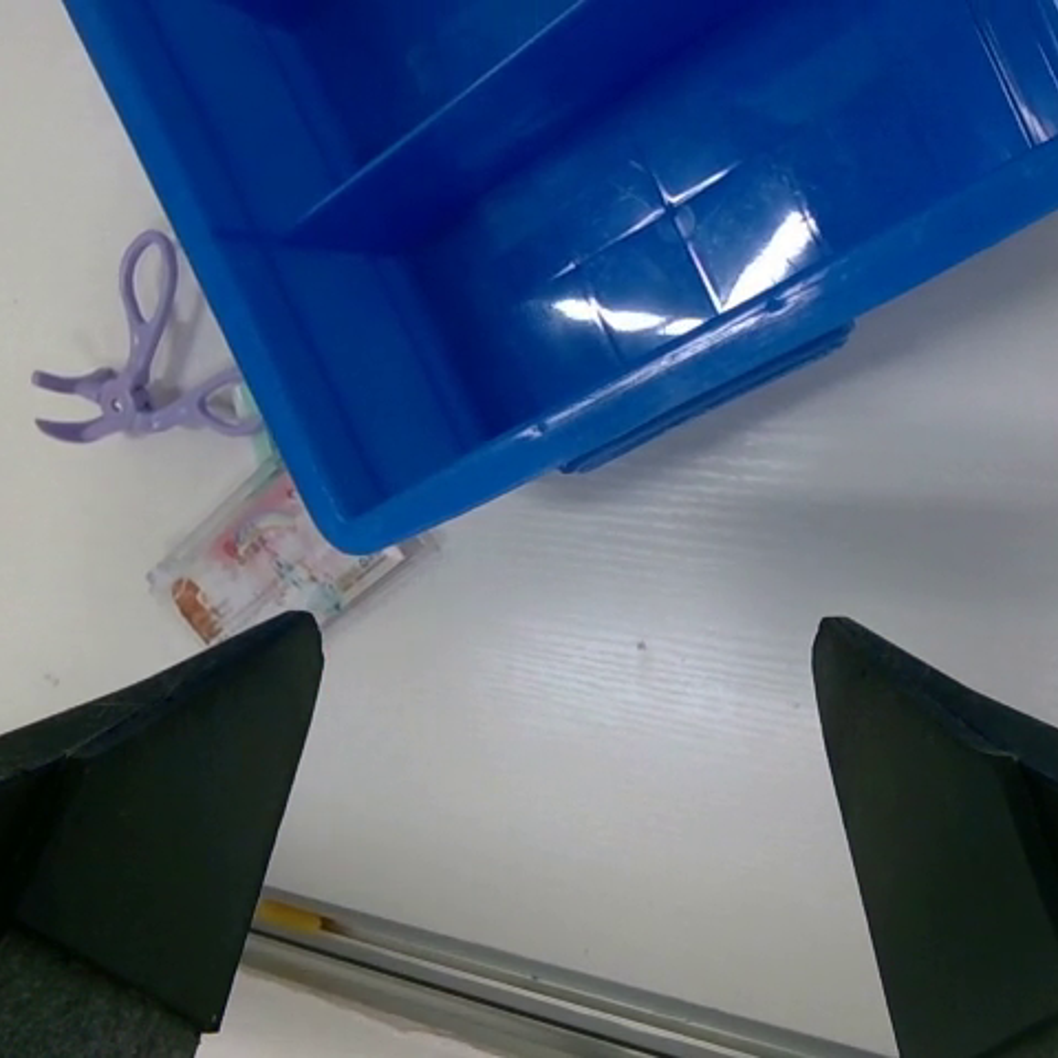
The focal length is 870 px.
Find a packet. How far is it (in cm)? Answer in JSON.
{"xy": [281, 563], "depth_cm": 32.3}
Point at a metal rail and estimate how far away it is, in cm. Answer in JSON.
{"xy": [536, 995], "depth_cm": 34.3}
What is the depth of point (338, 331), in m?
0.244
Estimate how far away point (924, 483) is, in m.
0.244
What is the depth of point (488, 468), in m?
0.202
